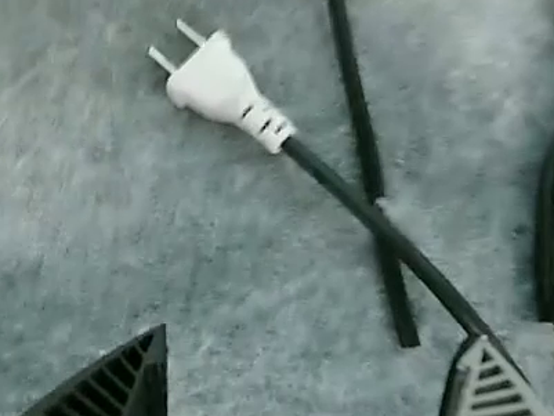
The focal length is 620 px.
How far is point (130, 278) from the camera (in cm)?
18.4
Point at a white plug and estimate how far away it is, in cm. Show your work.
Pixel: (213, 83)
Edge pixels: (194, 111), (248, 70)
Apparent span = √((248 − 194)² + (111 − 70)²) = 68 px
True span ≈ 2.0 cm
Depth = focal length × true span / apparent span = 620 × 2.0 / 68 = 18.2 cm
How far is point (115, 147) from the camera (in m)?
0.194
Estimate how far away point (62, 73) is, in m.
0.200
